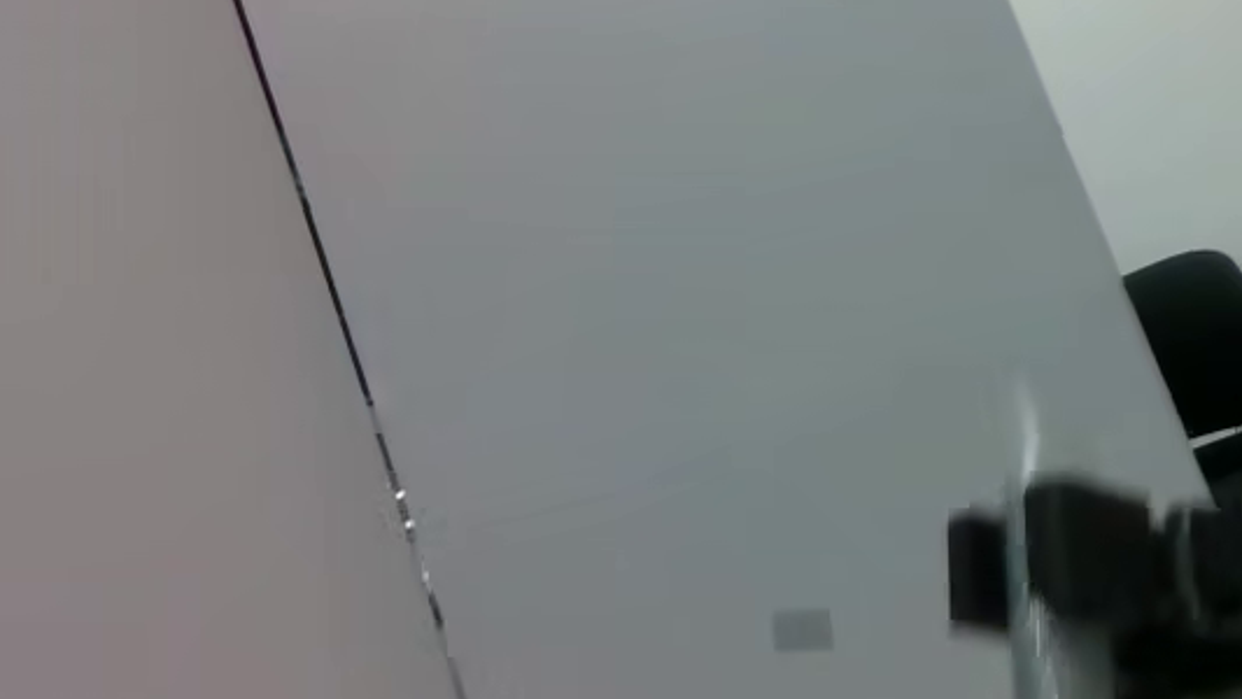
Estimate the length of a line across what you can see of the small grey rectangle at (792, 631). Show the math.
Actual span ≈ 2.9 cm
Edges: (772, 631), (830, 631)
Span in the image = 830 - 772 = 58 px
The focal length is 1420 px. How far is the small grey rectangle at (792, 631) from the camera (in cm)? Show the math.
Distance = focal length × actual span / span in the image = 1420 × 2.9 / 58 = 71.0 cm
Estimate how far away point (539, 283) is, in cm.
75.2
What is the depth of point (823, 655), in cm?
69.6
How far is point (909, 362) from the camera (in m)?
0.685
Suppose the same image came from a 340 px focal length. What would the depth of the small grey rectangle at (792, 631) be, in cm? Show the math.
Distance = focal length × actual span / span in the image = 340 × 2.9 / 58 = 17.0 cm
